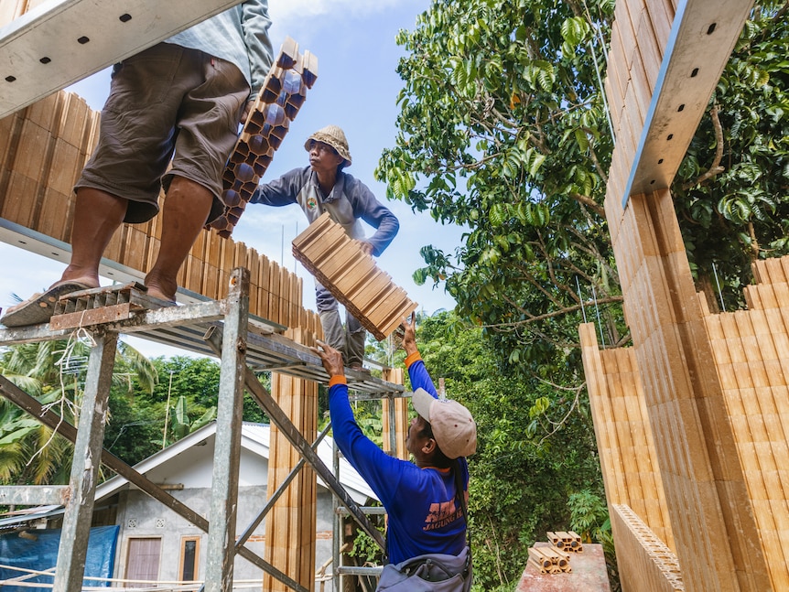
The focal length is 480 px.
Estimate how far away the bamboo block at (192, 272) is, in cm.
394.7
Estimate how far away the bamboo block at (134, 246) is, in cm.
351.6
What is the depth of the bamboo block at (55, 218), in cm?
297.9
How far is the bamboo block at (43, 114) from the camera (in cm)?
299.6
